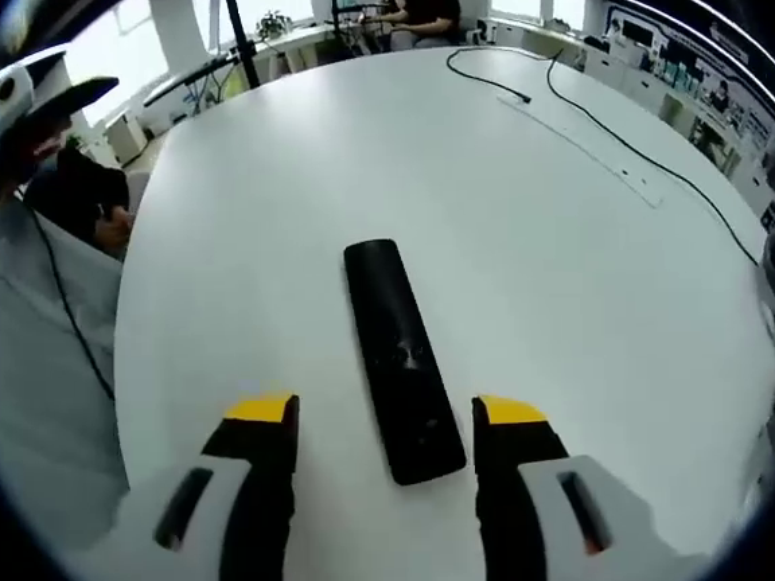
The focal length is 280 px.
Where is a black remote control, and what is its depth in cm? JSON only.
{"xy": [423, 445], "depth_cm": 11.5}
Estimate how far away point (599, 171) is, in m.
0.250
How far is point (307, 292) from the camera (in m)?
0.189
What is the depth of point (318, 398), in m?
0.146
